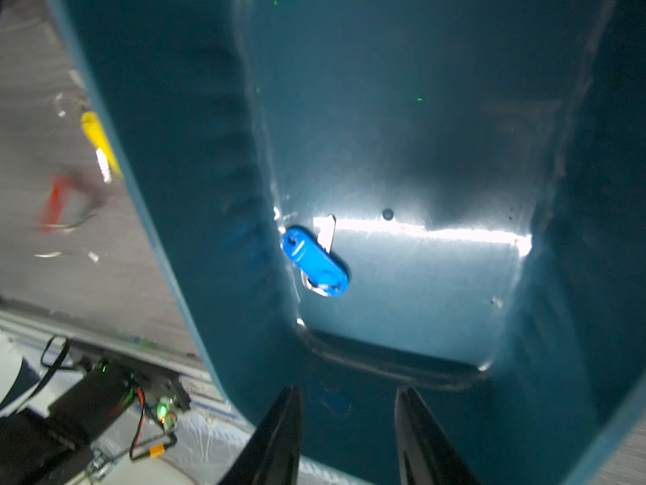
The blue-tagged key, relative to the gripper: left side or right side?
left
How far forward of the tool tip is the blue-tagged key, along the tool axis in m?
0.079
